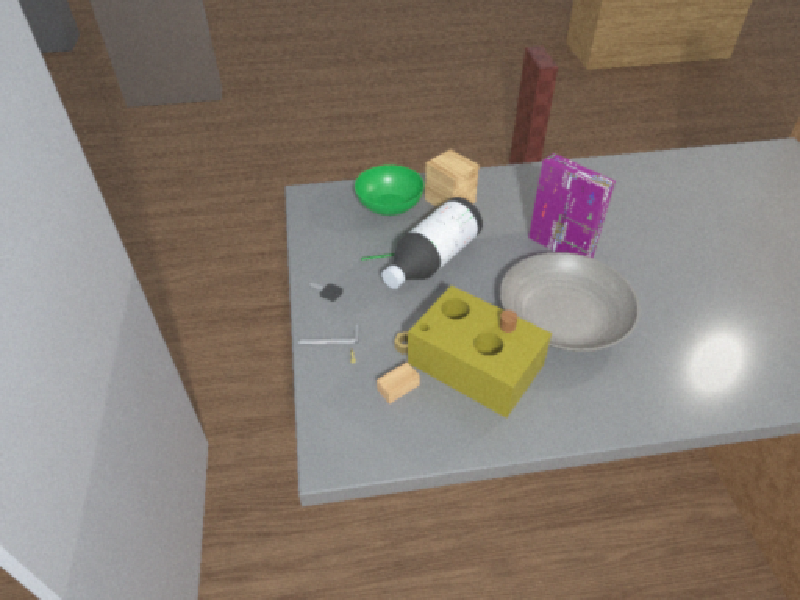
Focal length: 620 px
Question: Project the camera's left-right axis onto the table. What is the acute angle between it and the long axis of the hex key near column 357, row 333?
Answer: 2 deg

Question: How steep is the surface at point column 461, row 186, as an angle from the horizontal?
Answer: 89 deg

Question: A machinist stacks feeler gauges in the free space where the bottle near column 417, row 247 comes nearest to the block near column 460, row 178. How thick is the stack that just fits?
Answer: 26 millimeters

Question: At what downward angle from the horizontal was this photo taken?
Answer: 46 deg

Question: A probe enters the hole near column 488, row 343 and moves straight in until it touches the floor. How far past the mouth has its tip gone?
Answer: 27 millimeters

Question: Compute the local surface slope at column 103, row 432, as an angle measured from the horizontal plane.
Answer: 90 deg

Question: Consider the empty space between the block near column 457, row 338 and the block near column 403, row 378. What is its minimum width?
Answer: 12 millimeters

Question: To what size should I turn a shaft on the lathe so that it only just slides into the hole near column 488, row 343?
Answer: 36 millimeters

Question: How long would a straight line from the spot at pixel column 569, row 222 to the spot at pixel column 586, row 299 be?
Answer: 114 millimeters

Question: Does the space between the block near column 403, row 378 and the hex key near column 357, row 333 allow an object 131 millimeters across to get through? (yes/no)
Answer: No

